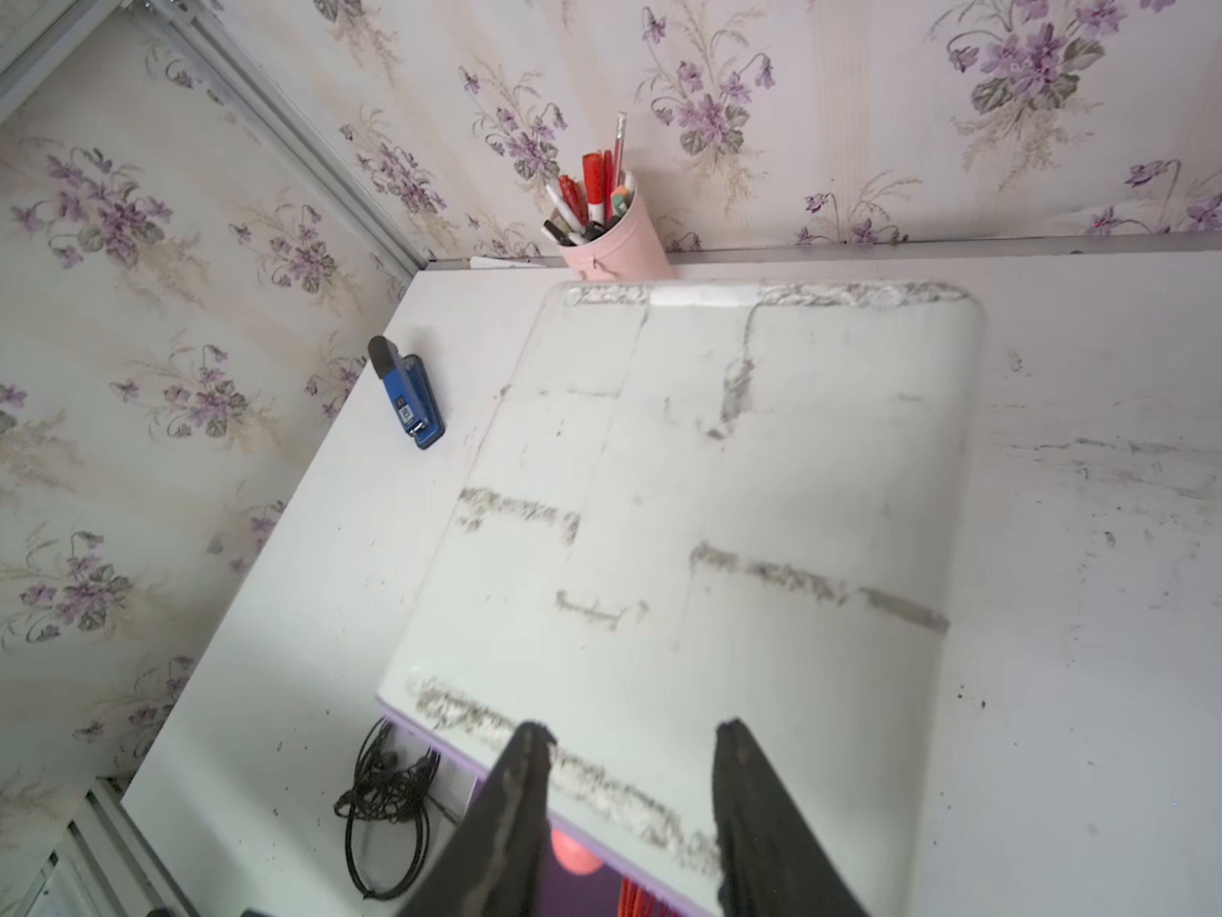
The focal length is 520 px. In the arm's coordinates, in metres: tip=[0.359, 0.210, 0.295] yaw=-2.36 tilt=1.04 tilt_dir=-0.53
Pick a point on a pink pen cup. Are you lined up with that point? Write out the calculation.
Pink pen cup: pixel (622, 256)
Going straight down, the gripper lands at: (712, 759)
Offset right in the picture ≈ -0.087 m
Offset up in the picture ≈ 0.379 m
Picture right, in the arm's axes = (cos(yaw), sin(yaw)) = (cos(-2.36), sin(-2.36)) = (-0.710, -0.704)
Picture up, in the arm's axes = (-sin(yaw), cos(yaw)) = (0.704, -0.710)
Move = offset right × picture right + offset up × picture up = -0.087 × (-0.710, -0.704) + 0.379 × (0.704, -0.710) = (0.329, -0.208) m
Target = tip + move = (0.359, 0.210) + (0.329, -0.208) = (0.688, 0.002) m
Distance to move = √(0.329² + (-0.208)²) = 0.389 m
Lined up (within 0.02 m)? 0.389 ≥ 0.02, so no
